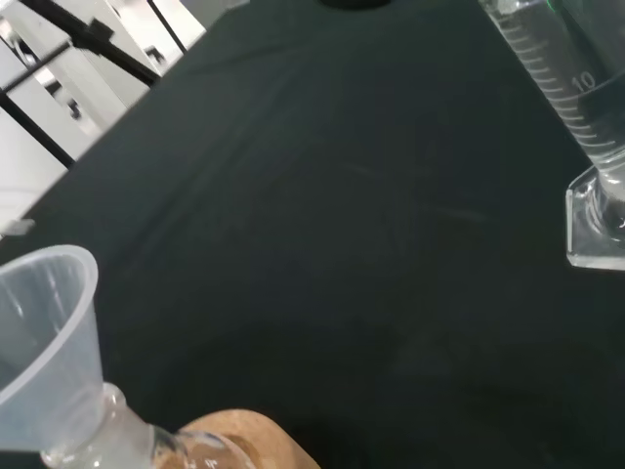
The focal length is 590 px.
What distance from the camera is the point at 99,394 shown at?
0.160 metres

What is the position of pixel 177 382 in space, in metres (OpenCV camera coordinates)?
(-0.070, 0.074, 0.303)

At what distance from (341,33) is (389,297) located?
33.5cm

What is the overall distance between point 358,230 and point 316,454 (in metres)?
0.127

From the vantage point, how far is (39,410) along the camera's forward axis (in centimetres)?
13.7

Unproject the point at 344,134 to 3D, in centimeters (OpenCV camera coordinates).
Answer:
(2.0, -6.9, 40.4)

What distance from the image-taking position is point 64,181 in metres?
0.604

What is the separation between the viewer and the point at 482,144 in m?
0.324

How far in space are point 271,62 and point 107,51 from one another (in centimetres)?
26.1

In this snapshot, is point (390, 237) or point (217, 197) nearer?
point (390, 237)

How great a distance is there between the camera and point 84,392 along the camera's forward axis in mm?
150

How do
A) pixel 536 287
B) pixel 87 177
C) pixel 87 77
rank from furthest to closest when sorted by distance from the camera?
pixel 87 77 > pixel 87 177 > pixel 536 287

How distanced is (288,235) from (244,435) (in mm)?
151

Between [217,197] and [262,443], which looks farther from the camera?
[217,197]

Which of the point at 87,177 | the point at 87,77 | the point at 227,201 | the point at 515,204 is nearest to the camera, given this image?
the point at 515,204

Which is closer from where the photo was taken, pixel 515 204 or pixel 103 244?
pixel 515 204

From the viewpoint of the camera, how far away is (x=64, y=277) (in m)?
0.165

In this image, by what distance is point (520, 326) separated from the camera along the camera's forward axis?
232 mm

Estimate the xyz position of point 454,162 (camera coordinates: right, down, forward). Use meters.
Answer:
(0.076, -0.040, 0.324)

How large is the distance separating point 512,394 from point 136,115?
54.4 cm

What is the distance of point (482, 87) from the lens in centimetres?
36.4

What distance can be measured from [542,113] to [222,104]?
0.320 m

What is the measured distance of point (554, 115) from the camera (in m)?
0.314
